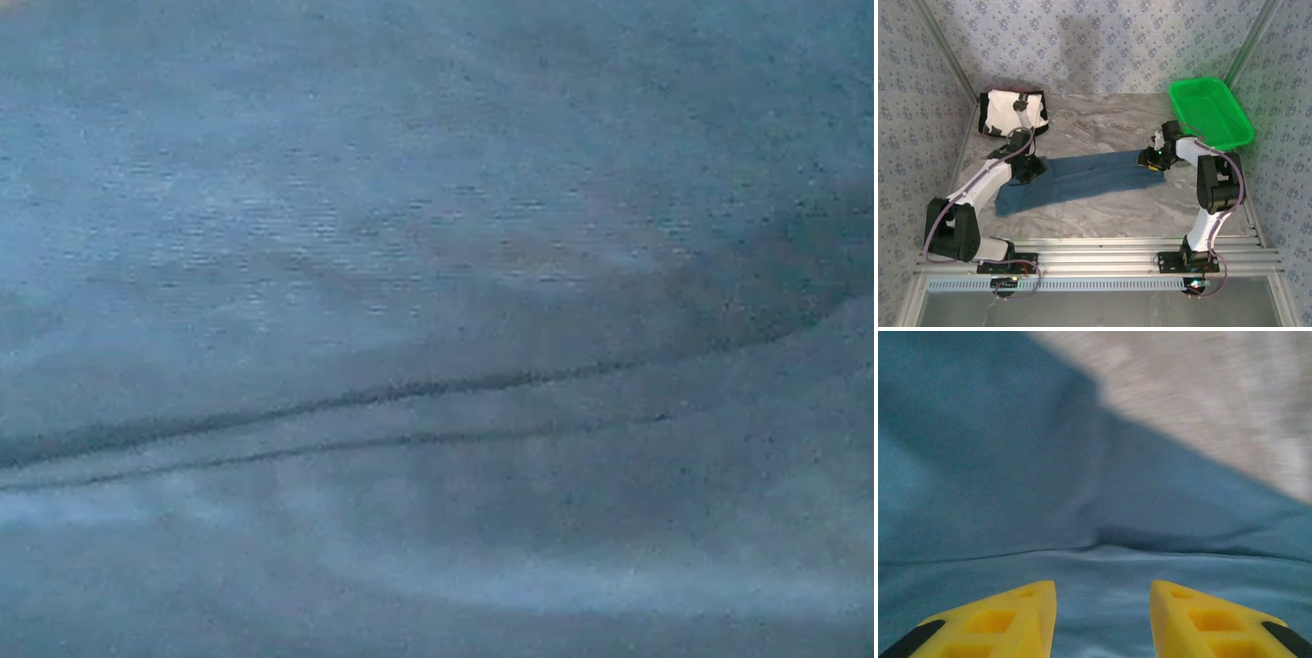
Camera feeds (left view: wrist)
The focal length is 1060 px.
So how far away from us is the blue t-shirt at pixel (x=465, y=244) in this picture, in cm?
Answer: It's 12.2 centimeters away.
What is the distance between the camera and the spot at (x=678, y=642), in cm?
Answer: About 11.7 centimeters.
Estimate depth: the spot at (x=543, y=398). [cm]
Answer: Roughly 12.1 centimeters.
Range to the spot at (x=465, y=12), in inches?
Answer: Maybe 4.6 inches.
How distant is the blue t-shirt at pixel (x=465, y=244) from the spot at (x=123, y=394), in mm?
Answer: Straight line: 64 millimeters.
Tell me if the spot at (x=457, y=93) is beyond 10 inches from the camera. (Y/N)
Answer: N
